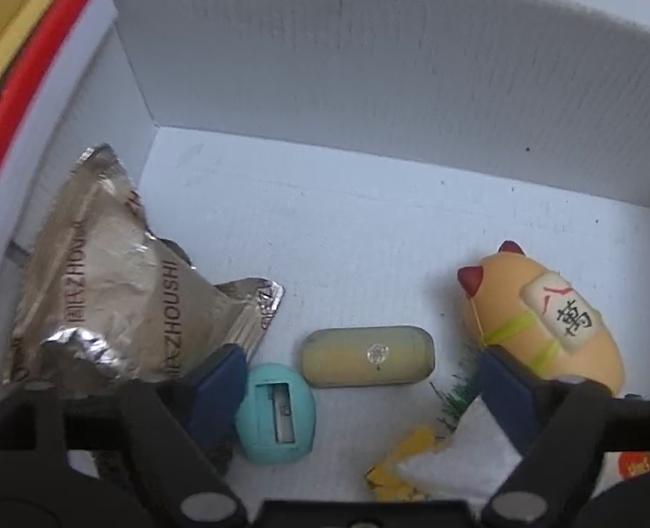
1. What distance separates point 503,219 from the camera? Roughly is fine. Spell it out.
Nine inches
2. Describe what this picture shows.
A gripper with two dark fingers reaches into a white box holding a crumpled gold wrapper, a teal item, an olive capsule-shaped object, an orange figurine with red ears and some other small items.
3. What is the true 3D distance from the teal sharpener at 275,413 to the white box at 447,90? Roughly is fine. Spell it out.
Six inches
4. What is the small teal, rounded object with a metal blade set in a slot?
It is a pencil sharpener.
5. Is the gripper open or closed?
Open
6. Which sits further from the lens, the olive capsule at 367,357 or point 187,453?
The olive capsule at 367,357
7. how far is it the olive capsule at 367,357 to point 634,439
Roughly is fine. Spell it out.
Five inches
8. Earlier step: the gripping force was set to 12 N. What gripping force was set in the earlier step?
12 N
